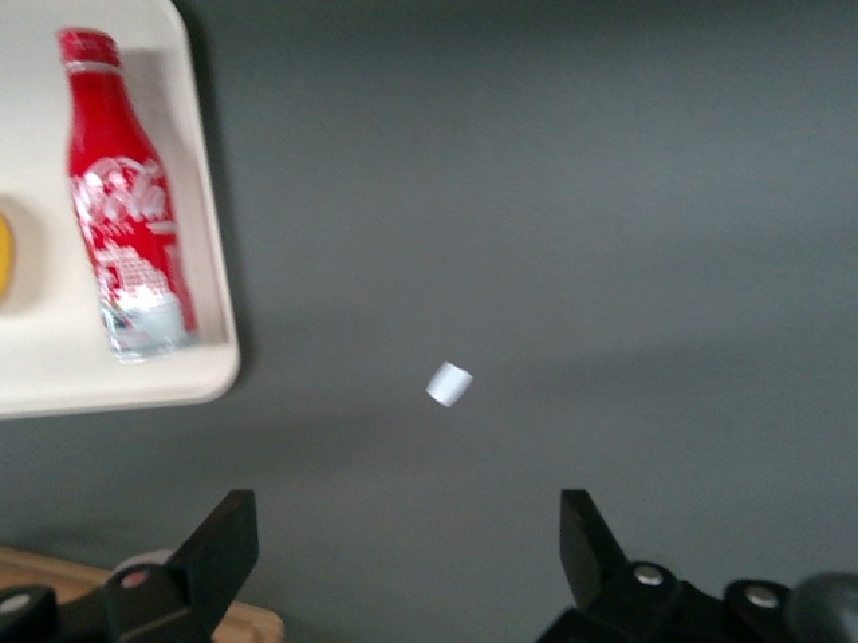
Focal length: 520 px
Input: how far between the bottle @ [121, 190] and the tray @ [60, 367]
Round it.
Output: 15 centimeters
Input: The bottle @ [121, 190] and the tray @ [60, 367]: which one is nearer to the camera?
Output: the bottle
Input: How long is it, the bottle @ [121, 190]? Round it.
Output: 19 centimeters
